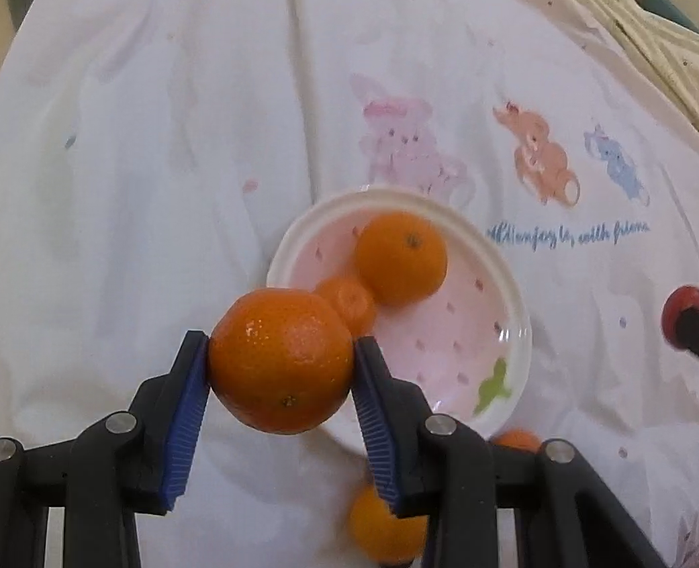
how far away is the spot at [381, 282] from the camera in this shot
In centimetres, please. Approximately 26.5cm
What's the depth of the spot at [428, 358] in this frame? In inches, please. Approximately 11.4in
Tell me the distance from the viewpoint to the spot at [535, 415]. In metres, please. Approximately 0.284m
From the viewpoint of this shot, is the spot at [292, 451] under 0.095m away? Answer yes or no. No
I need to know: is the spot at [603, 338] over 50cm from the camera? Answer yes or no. No
